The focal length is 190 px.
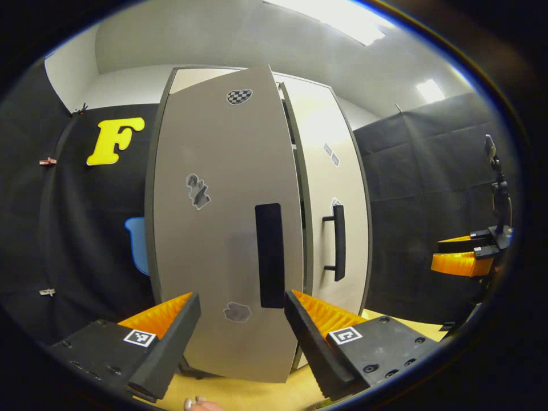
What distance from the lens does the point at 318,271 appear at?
231mm

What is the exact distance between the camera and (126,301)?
51.6cm

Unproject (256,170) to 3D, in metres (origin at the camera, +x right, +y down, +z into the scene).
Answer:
(-0.023, -0.054, 0.246)

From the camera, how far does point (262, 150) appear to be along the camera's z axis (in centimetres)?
24.6

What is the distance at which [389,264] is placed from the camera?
3.417ft

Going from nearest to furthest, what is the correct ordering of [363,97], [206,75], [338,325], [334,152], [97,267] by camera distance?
1. [338,325]
2. [334,152]
3. [206,75]
4. [97,267]
5. [363,97]

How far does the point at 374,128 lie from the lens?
115.1 cm

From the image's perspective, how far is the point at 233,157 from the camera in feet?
0.837

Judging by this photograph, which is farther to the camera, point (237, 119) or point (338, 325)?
point (237, 119)

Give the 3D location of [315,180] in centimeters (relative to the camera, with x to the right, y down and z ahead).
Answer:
(5.9, -4.0, 24.9)

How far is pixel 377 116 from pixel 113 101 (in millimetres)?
3504

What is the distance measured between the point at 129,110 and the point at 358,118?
2.681 metres

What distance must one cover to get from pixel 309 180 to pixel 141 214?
728 mm

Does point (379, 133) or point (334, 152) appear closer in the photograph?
point (334, 152)

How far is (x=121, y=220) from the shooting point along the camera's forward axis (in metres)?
0.576

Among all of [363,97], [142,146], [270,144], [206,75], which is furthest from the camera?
[363,97]

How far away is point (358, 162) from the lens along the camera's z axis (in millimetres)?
449

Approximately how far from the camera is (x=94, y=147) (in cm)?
50.8

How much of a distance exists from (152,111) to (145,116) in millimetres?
55

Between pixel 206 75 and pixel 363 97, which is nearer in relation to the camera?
pixel 206 75

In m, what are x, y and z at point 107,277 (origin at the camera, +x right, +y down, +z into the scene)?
(-0.716, 0.370, 0.490)

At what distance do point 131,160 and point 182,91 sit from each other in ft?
1.835

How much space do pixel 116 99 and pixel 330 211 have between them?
126.8 centimetres
